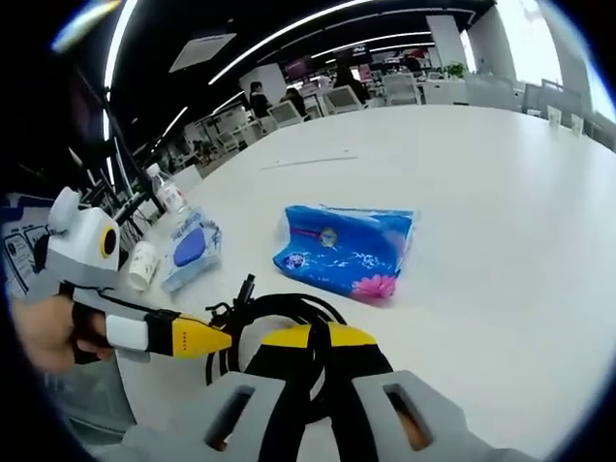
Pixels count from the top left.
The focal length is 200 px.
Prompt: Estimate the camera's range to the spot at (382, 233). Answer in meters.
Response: 0.167

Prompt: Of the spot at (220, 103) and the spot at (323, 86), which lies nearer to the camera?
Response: spot at (323, 86)

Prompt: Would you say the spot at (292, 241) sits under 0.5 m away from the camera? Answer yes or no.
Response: Yes.

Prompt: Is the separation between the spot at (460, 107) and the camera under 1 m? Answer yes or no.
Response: Yes.

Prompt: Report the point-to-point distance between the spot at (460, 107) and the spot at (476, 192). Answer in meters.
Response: 0.645

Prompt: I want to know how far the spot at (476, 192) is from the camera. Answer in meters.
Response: 0.186

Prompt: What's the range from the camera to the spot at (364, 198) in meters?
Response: 0.258

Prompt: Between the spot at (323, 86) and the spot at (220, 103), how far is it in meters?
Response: 3.357

